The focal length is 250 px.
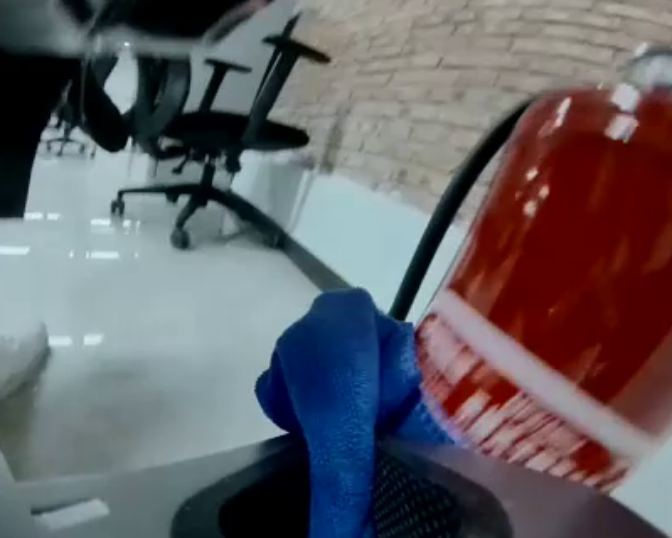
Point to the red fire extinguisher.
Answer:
(607, 289)

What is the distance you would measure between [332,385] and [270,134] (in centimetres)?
89.8

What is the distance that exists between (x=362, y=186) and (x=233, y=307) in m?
0.499

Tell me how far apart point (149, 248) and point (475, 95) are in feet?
3.089

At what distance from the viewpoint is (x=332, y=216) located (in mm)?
810

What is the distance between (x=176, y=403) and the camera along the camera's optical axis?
0.294 metres

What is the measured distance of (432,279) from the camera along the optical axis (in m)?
0.535

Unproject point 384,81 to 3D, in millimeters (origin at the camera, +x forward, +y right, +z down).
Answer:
(725, 147, -598)

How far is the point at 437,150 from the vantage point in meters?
0.578

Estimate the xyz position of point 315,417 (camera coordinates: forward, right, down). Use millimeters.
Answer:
(82, -8, 53)

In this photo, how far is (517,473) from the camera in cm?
5.0

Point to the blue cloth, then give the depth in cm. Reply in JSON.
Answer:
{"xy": [334, 464], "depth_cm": 7.4}

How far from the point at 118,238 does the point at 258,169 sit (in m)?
0.800

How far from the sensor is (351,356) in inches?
3.55

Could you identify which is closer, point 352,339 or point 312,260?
point 352,339

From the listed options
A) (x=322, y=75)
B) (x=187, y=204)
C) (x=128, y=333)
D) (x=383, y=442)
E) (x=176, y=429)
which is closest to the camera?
(x=383, y=442)

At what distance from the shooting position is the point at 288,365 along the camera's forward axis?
3.67 inches

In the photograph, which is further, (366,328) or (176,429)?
(176,429)

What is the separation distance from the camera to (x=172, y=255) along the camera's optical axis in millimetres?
673
